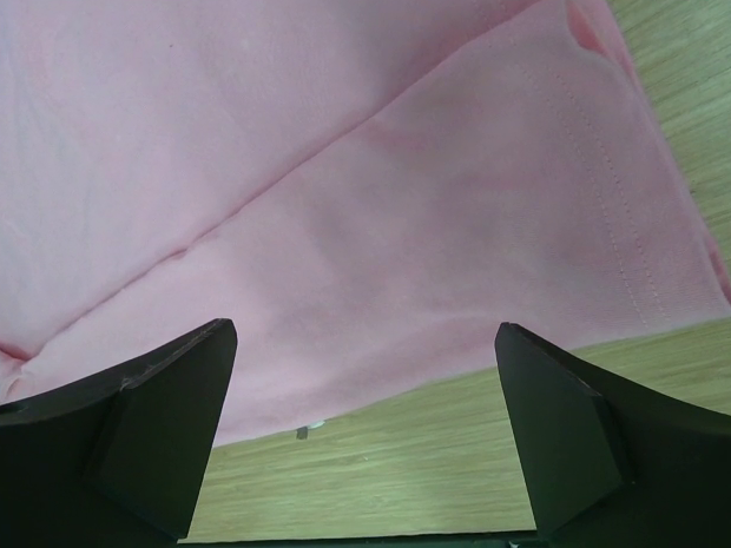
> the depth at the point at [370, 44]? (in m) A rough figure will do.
0.16m.
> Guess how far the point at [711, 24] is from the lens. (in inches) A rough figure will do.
5in.
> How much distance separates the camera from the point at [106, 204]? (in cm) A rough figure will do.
24cm.
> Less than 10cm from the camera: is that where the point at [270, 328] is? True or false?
False.
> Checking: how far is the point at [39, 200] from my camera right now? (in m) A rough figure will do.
0.26m.
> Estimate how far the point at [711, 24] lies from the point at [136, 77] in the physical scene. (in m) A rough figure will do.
0.21m.
